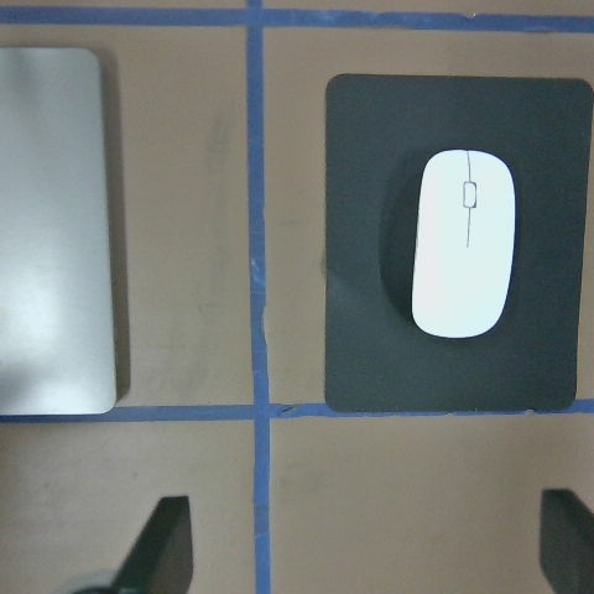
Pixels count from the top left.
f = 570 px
What lateral offset separates the silver notebook at [17, 312] from the gripper's fingertips (mm)? Reply in plain English. Approximately 194 mm left.
Find the depth of the silver notebook at [17, 312]. (Unit: mm) Reply in plain English. 343 mm or so.
Using the camera on my hand, how far up or down is the silver notebook at [17, 312] from where I point (mm)? Reply in plain English. Jog 32 mm up.
